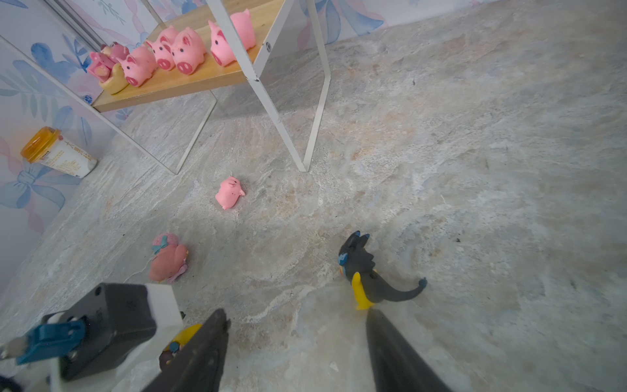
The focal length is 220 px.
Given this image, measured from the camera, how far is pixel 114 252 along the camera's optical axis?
399 mm

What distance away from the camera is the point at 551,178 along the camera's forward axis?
218 millimetres

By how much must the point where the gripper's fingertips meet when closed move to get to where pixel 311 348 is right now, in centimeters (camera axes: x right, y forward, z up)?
(1.1, 12.6, -9.3)

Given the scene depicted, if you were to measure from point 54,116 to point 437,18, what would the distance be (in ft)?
3.023

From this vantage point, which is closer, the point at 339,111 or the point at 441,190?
the point at 441,190

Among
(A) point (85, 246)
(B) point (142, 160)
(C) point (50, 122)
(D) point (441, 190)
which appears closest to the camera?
(D) point (441, 190)

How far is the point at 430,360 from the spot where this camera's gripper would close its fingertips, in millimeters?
165

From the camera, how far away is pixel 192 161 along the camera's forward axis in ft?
1.469

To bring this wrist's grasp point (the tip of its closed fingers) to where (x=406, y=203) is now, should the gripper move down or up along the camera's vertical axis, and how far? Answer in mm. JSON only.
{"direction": "up", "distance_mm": 43}

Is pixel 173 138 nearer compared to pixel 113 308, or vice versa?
pixel 113 308

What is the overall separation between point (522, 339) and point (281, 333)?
0.209 metres

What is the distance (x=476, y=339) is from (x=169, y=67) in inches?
16.12

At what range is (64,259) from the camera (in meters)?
0.445

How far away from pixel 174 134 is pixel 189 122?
44 millimetres

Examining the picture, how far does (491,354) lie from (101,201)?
699 mm

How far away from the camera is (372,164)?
0.297 m

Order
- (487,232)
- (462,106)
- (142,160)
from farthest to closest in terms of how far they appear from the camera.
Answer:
(142,160) > (462,106) > (487,232)

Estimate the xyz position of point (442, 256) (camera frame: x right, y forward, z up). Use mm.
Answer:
(143, 219, -56)

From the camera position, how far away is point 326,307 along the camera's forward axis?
0.771 feet

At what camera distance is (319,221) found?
285 millimetres

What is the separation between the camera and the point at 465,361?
0.180 metres

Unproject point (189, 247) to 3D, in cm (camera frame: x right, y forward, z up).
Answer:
(-17.1, 34.3, -7.4)

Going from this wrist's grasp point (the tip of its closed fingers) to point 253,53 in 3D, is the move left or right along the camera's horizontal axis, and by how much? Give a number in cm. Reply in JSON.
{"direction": "left", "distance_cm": 4.4}

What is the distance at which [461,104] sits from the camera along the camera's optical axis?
0.957ft

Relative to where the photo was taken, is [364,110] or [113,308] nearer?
[113,308]

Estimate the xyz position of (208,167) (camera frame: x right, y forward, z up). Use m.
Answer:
(-0.174, 0.420, 0.051)

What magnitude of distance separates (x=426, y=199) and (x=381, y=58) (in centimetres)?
27.2
